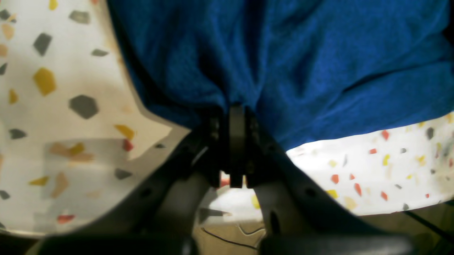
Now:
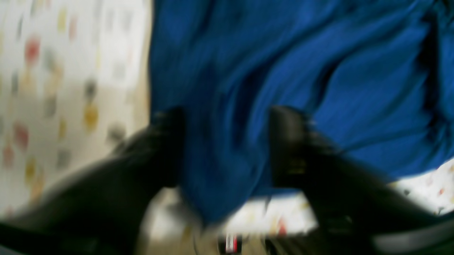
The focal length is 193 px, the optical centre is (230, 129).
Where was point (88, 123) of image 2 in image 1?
[39, 83]
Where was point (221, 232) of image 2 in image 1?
[221, 222]
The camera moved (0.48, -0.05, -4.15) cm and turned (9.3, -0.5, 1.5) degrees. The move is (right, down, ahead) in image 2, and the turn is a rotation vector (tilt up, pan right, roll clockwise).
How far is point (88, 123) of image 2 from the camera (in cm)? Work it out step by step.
Match in image 1: (39, 83)
Lens distortion: small
Corrected for the turn = (39, 83) rotated by (-9.3, 0.5, -1.5) degrees = (46, 120)
Parallax in x = 46 − 88 = -42 px
Pixels from centre = 46 − 230 = -184 px
Depth = (focal length × move right − pixels from centre × move ahead) / parallax = (193 × 0.48 − (-184) × (-4.15)) / (-42) = (92.64 − 763.6) / (-42) = -670.96 / (-42) = 16.0 cm
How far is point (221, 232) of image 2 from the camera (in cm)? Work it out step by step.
Match in image 1: (221, 222)
Lens distortion: small
Corrected for the turn = (221, 222) rotated by (-9.3, 0.5, -1.5) degrees = (225, 264)
Parallax in y = 264 − 232 = 32 px
Pixels from centre = 264 − 129 = 135 px
Depth = (focal length × move down − pixels from centre × move ahead) / parallax = (193 × (-0.05) − 135 × (-4.15)) / 32 = (-9.65 − (-560.25)) / 32 = 550.6 / 32 = 17.2 cm
